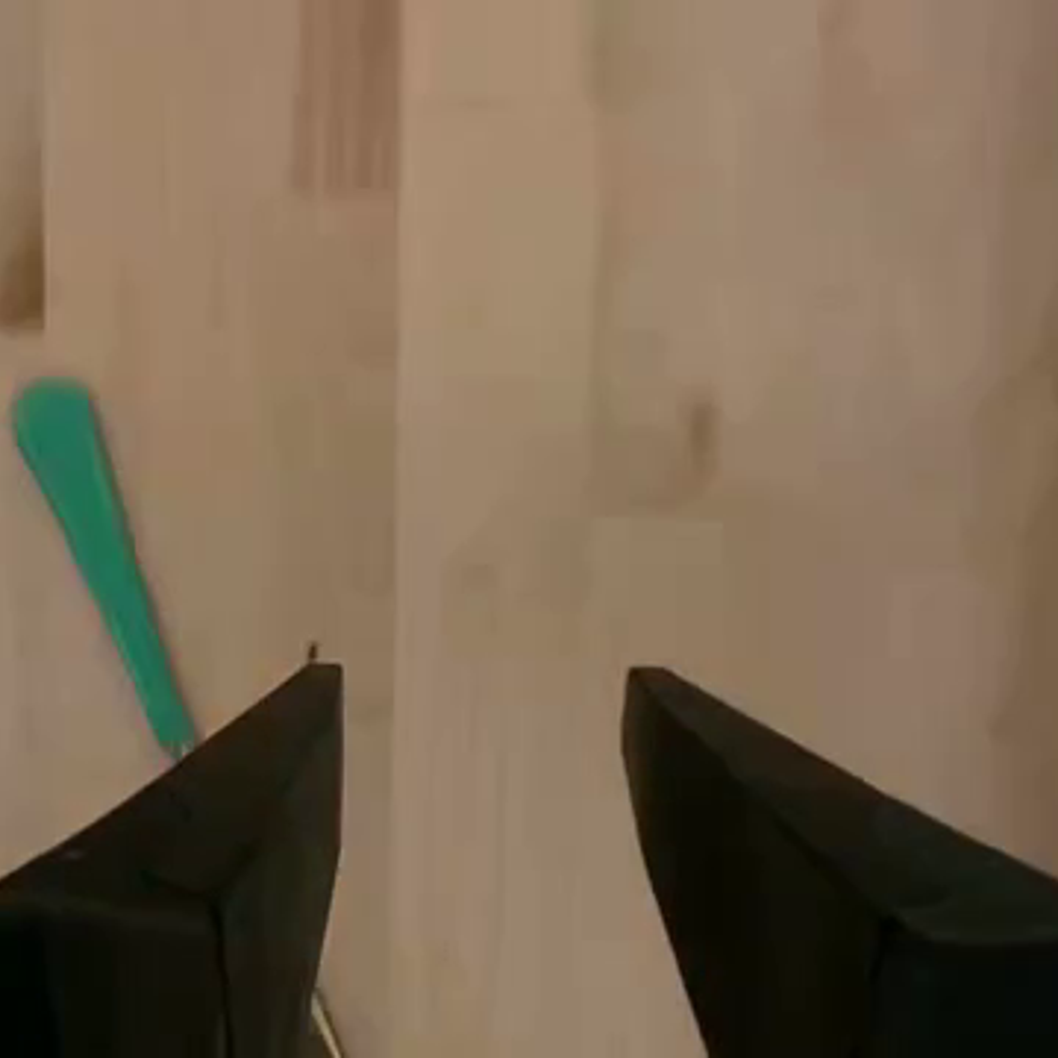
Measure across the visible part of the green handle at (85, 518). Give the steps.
True size ≈ 9.5 cm
Edges: (42, 379), (150, 727)
Size in pixels = √((150 - 42)² + (727 - 379)²) = 364 px
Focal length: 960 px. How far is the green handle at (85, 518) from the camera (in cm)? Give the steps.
Distance from the camera = focal length · true size / size in pixels = 960 · 9.5 / 364 = 25.1 cm
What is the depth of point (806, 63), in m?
0.21
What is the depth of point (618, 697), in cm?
23.0
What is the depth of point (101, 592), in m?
0.25
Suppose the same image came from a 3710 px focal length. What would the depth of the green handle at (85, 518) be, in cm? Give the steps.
Distance from the camera = focal length · true size / size in pixels = 3710 · 9.5 / 364 = 96.8 cm
